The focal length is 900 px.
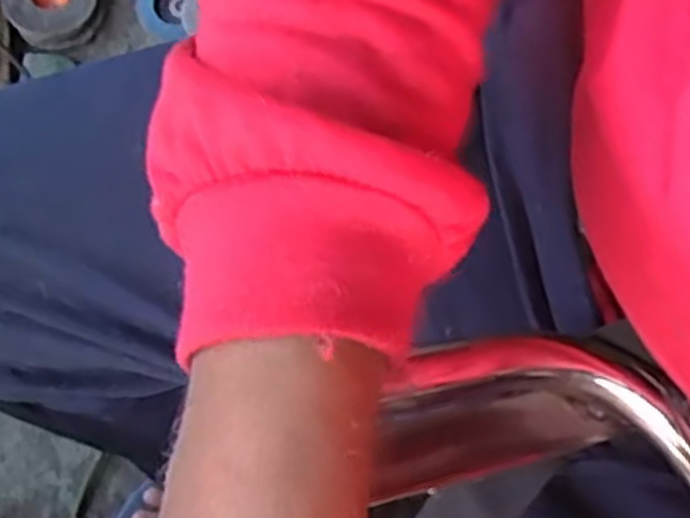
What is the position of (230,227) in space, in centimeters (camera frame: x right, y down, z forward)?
(-2.5, -0.7, 19.9)

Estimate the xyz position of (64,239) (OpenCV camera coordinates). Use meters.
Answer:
(-0.118, -0.008, 0.391)

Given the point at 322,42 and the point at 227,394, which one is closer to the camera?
the point at 227,394

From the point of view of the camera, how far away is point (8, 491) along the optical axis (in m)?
0.867

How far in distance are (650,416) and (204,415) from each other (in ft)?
0.615

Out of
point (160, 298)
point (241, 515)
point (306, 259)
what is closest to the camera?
point (241, 515)

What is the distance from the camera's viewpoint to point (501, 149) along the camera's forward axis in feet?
1.165

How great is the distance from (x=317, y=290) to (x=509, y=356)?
14.0 cm

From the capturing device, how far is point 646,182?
0.770 feet

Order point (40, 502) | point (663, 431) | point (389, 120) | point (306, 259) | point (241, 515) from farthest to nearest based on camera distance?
1. point (40, 502)
2. point (663, 431)
3. point (389, 120)
4. point (306, 259)
5. point (241, 515)

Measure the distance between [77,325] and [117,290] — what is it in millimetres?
27

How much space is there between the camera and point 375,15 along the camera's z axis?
210mm

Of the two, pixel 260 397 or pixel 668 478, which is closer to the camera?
pixel 260 397

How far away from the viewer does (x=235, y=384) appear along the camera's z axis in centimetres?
18.5

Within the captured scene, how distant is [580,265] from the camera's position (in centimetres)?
32.8

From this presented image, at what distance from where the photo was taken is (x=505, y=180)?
1.164ft

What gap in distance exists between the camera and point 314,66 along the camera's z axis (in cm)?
20.6

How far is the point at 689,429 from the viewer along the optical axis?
1.024ft

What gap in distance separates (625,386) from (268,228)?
0.580ft

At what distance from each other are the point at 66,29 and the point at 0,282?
0.632 meters

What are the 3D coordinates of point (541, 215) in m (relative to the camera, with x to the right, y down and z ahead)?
(0.076, -0.017, 0.343)

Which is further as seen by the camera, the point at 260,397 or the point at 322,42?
the point at 322,42

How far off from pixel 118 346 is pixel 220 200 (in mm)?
226
